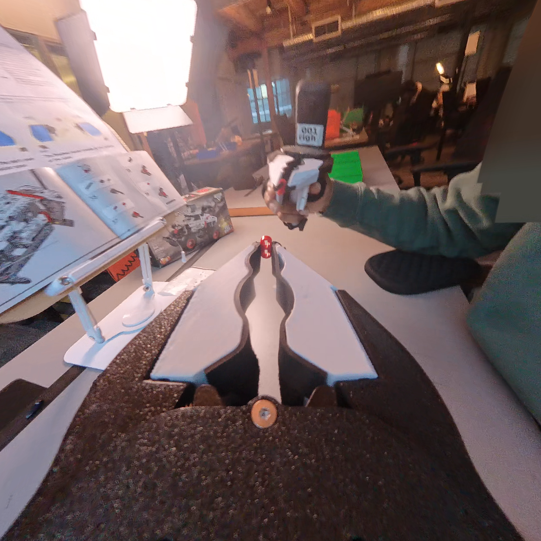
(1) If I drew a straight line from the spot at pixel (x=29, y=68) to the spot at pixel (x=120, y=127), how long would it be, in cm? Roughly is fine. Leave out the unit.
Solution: 30
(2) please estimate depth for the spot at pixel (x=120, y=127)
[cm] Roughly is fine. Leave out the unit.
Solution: 64
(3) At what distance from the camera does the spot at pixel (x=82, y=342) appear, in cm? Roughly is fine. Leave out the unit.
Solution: 42
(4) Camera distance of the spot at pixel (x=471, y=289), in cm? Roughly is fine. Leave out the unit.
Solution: 38
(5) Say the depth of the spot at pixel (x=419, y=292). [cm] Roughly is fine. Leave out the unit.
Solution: 38
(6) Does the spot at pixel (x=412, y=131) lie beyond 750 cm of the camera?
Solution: No.
